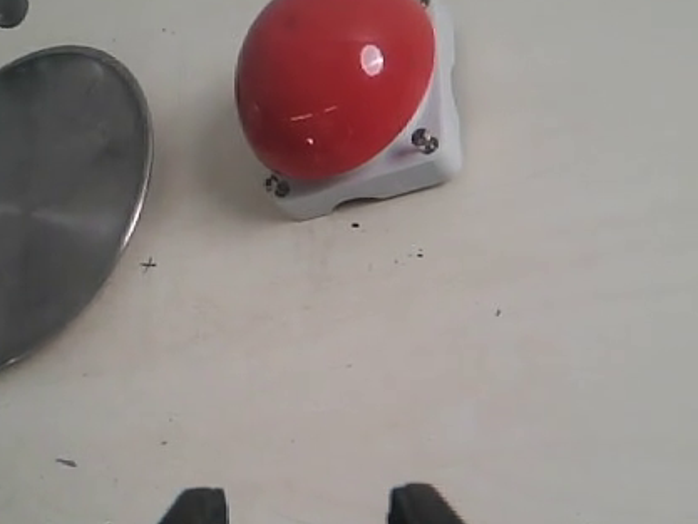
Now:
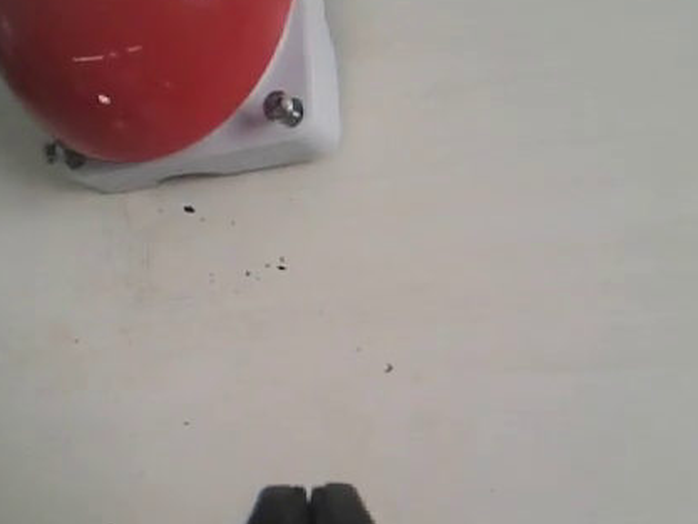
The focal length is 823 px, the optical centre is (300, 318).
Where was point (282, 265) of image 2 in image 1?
[420, 253]
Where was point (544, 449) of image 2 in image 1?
[611, 360]
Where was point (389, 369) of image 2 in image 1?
[497, 315]
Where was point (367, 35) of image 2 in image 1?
[481, 106]
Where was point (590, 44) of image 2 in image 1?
[634, 97]
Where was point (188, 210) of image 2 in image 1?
[354, 225]
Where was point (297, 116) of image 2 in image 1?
[433, 147]
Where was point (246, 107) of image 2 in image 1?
[400, 140]
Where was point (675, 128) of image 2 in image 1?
[695, 142]
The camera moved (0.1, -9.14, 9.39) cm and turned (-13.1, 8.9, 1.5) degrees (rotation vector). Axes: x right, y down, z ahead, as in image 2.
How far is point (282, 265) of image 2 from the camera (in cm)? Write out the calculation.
Same point in image 1: (420, 253)
Lens distortion: small
With the camera's turn undone = (420, 253) rotated by (13.1, -8.9, -1.5) degrees = (289, 56)
Disparity in y = 56 - 265 = -209 px
Pixels from centre = 56 - 318 = -262 px
Depth = (focal length * move down - pixels from centre * move ahead) / disparity = (823 * (-9.14) - (-262) * 9.39) / (-209) = (-7522.22 - (-2460.18)) / (-209) = -5062.04 / (-209) = 24.2 cm
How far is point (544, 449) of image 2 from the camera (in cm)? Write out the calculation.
Same point in image 1: (611, 360)
Lens distortion: small
With the camera's turn undone = (611, 360) rotated by (13.1, -8.9, -1.5) degrees = (474, 166)
Disparity in y = 166 - 449 = -283 px
Pixels from centre = 166 - 318 = -152 px
Depth = (focal length * move down - pixels from centre * move ahead) / disparity = (823 * (-9.14) - (-152) * 9.39) / (-283) = (-7522.22 - (-1427.28)) / (-283) = -6094.94 / (-283) = 21.5 cm
